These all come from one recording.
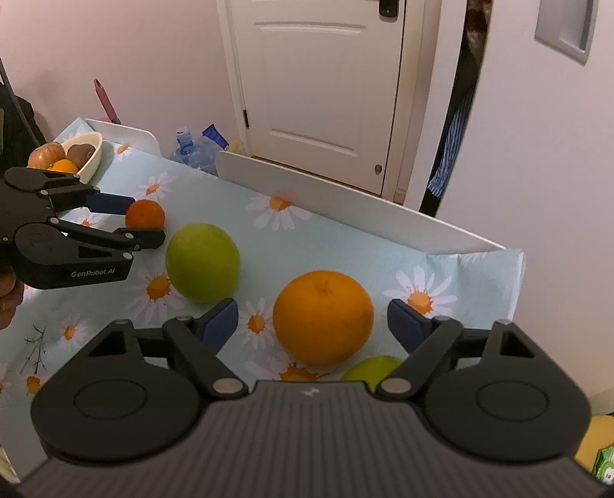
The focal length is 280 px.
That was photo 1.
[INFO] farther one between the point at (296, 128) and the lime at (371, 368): the point at (296, 128)
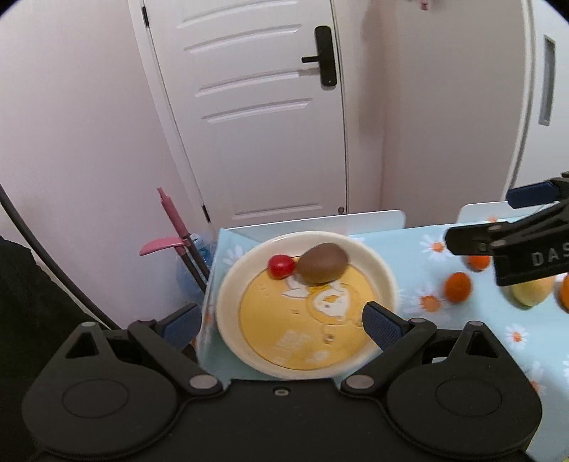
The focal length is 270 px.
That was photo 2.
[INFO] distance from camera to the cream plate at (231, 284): 32 centimetres
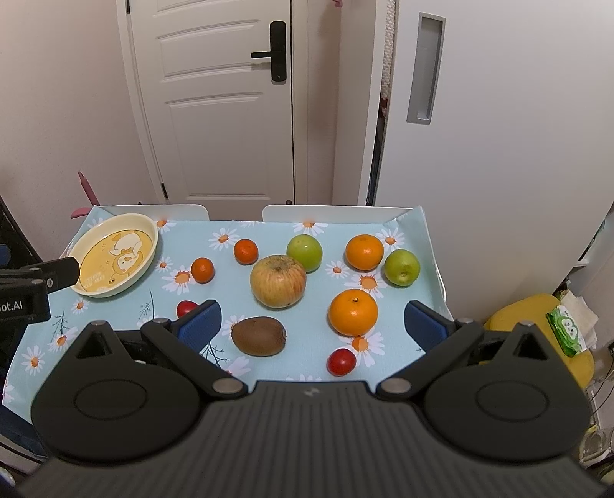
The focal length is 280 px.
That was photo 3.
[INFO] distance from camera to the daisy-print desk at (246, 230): 50 centimetres
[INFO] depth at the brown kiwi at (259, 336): 32 centimetres
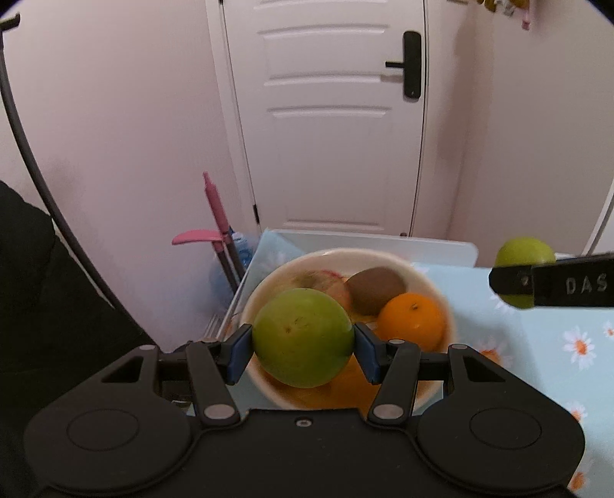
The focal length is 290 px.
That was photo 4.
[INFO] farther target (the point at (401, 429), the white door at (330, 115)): the white door at (330, 115)
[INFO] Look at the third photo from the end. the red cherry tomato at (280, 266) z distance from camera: 33 centimetres
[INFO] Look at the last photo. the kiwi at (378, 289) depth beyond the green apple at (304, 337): 16 centimetres
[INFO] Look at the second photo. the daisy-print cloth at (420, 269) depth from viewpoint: 33 centimetres
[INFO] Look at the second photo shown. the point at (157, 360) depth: 7 centimetres
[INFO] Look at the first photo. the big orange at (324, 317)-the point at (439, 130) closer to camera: the big orange at (324, 317)
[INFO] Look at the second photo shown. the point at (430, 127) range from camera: 68 centimetres
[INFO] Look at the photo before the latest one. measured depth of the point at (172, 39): 96 centimetres
